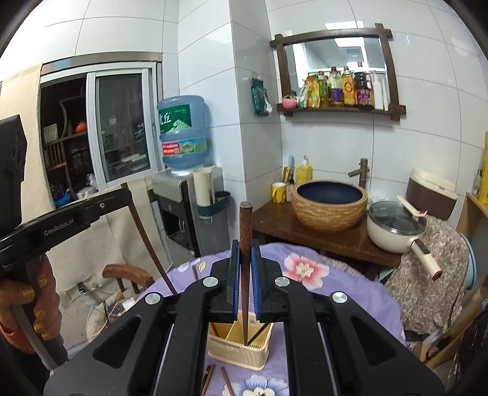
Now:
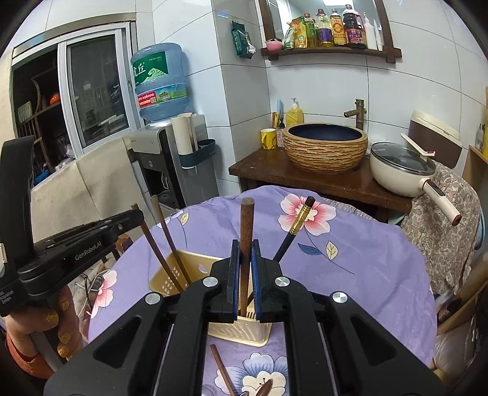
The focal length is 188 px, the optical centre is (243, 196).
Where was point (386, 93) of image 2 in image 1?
[389, 150]
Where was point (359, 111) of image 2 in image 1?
[362, 171]
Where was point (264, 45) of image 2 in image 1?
[280, 100]
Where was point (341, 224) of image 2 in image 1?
[332, 280]
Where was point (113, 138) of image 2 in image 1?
[136, 176]
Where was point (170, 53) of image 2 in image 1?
[194, 106]
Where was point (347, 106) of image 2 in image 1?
[352, 165]
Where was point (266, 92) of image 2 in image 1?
[279, 147]
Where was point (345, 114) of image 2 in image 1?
[349, 174]
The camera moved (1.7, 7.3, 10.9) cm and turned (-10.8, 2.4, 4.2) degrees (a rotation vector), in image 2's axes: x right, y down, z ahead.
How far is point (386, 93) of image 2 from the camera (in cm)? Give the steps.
Same point in image 1: (389, 150)
Lens distortion: too large to triangulate
Depth ≈ 63.0 cm
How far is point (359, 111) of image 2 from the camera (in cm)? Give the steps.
Same point in image 1: (362, 171)
Lens distortion: too large to triangulate
Depth ≈ 71.0 cm
